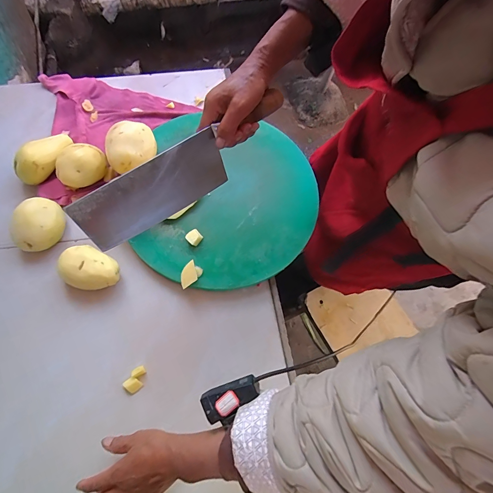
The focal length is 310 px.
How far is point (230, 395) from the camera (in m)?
0.36
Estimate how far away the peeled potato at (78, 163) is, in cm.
63.9
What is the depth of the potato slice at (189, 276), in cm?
55.4
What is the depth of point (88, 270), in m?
0.54
